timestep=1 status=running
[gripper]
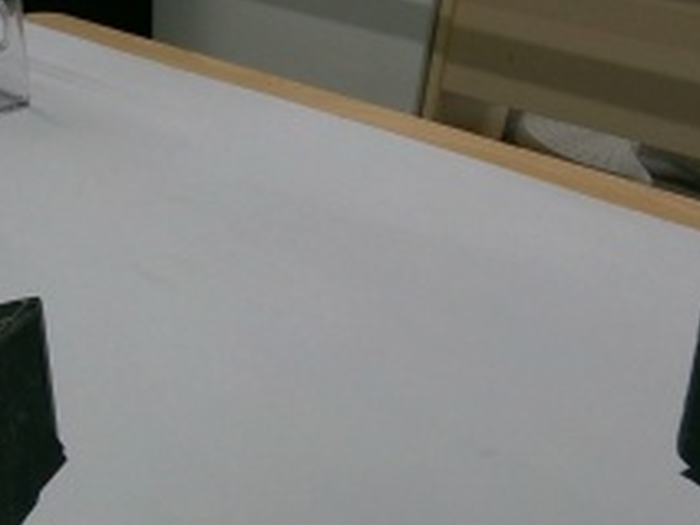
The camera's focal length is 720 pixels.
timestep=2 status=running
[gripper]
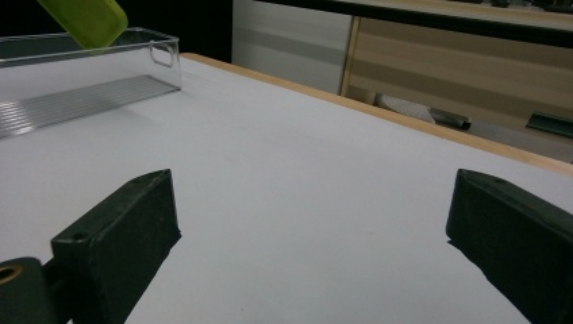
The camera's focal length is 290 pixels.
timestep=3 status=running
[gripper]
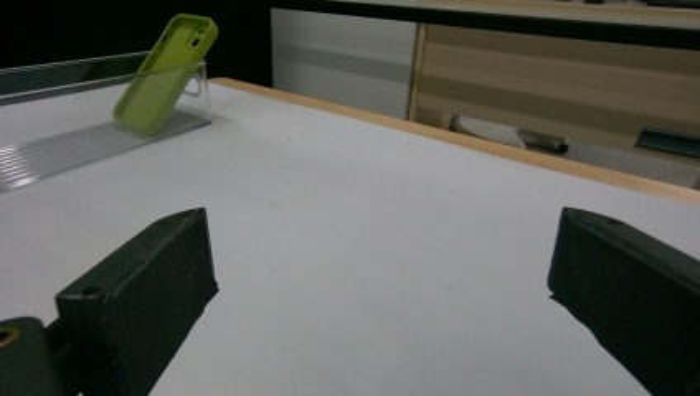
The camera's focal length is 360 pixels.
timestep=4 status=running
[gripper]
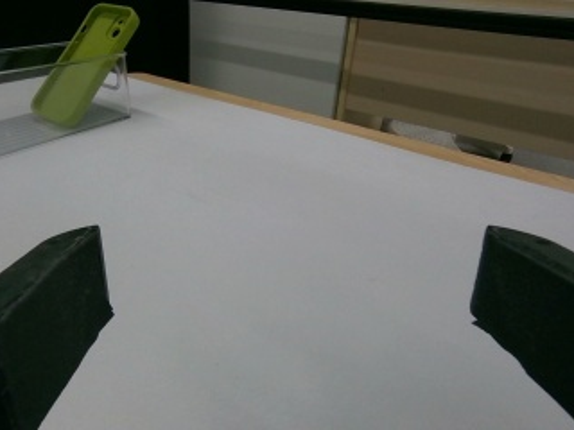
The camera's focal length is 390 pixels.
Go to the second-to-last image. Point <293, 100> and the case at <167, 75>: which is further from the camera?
point <293, 100>
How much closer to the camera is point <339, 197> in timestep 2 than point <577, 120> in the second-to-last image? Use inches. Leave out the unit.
37.6
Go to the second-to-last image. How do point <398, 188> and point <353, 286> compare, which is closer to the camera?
point <353, 286>
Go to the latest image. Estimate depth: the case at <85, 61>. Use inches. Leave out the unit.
14.9
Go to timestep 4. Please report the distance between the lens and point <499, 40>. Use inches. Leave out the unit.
46.7
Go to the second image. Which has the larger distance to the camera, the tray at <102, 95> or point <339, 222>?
tray at <102, 95>
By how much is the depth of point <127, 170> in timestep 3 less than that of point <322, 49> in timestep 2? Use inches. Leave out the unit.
44.9
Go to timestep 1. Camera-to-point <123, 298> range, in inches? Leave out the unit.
10.8
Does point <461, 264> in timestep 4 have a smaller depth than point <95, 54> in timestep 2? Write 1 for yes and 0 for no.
1
